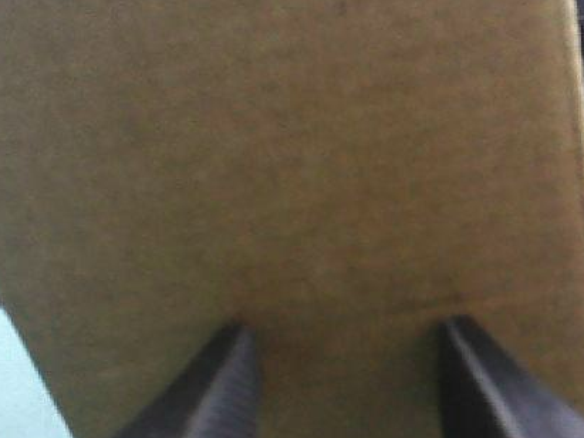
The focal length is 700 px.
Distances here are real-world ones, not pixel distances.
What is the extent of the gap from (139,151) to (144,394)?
45mm

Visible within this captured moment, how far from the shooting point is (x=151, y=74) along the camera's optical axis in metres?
0.106

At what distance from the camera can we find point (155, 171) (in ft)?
0.369

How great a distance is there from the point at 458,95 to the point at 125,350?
7.1 cm

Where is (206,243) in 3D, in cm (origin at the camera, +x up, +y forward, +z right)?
(-0.4, 11.6, -1.4)

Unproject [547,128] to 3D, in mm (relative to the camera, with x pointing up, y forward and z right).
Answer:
(14, 103, 38)

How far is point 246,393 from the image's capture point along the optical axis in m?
0.109

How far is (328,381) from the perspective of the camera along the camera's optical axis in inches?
4.87

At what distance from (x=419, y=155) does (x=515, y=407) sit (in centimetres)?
3.9

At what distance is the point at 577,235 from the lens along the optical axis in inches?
4.28

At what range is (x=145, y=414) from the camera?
3.55 inches

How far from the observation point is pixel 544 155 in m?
0.105

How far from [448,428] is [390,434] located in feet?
0.053

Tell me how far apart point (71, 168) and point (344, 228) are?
4.4 centimetres

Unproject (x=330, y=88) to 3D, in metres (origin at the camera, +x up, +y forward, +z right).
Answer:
(0.020, 0.104, 0.006)

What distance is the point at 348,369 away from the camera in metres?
0.122

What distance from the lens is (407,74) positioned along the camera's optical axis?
102mm

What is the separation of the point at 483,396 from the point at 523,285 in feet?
0.092
